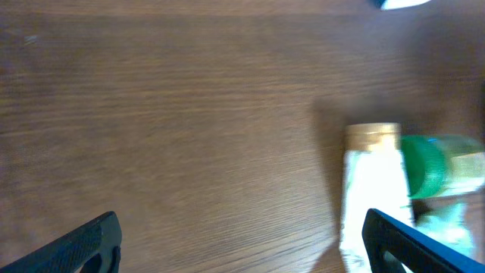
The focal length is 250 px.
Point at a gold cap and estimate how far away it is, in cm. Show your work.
Location: (371, 136)
Edge pixels: (372, 123), (372, 150)
Size in pixels = 150 - 123 = 27 px
Real size ≈ 2.7 cm
Depth = focal length * real size / size in pixels = 250 * 2.7 / 27 = 25.0 cm
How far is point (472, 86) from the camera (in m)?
0.347
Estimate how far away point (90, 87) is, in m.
0.227
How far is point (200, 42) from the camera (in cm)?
25.7
